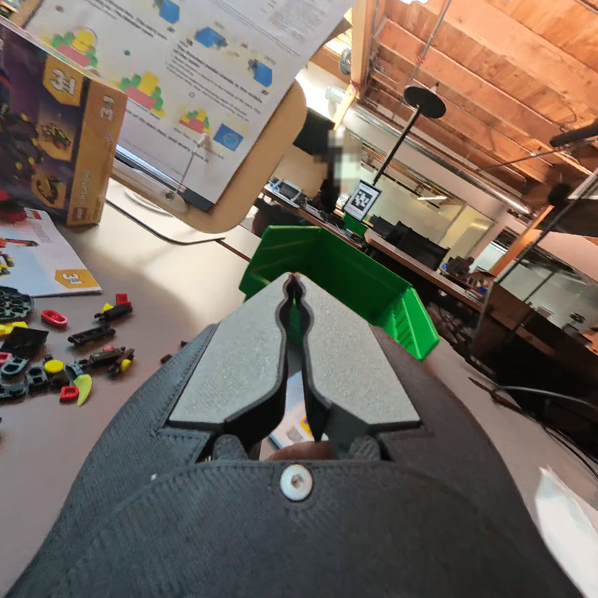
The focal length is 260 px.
How far does the camera sit from the spot at (253,119)?
(a) 15.6 centimetres
(b) 3.4 centimetres
(c) 33.3 centimetres
(d) 7.3 centimetres

c

How far does the camera sit from the spot at (188,237)?
(a) 119.1 centimetres
(b) 69.3 centimetres
(c) 40.4 centimetres

c

How far does the camera sit from the spot at (567,432)?
(a) 99.2 centimetres
(b) 49.8 centimetres

b

How far does the camera sit from the spot at (388,369)?
(a) 16.1 centimetres
(b) 7.9 centimetres

b

How far does the camera sit from the spot at (574,170)?
(a) 480.2 centimetres
(b) 296.1 centimetres
(c) 182.6 centimetres

a

